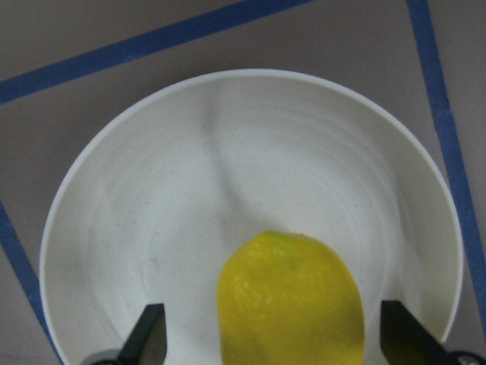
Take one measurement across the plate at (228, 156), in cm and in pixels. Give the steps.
Physical size ≈ 18.4 cm
Edge pixels: (47, 217), (455, 216)
Size in the image = √((455 - 47)² + (217 - 216)²) = 408 px
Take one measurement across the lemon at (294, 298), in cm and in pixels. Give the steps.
Physical size ≈ 5.9 cm
Edge pixels: (217, 298), (359, 298)
Size in the image = 359 - 217 = 142 px
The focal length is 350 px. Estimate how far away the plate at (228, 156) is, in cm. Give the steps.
Distance = focal length × physical size / size in the image = 350 × 18.4 / 408 = 15.8 cm
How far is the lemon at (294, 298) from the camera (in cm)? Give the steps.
Distance = focal length × physical size / size in the image = 350 × 5.9 / 142 = 14.5 cm
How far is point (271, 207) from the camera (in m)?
0.18
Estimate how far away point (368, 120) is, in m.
0.16
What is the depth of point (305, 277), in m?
0.13
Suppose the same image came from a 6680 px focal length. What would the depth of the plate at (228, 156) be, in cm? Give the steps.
Distance = focal length × physical size / size in the image = 6680 × 18.4 / 408 = 301.3 cm
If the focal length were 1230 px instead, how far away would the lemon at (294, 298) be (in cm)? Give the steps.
Distance = focal length × physical size / size in the image = 1230 × 5.9 / 142 = 51.1 cm
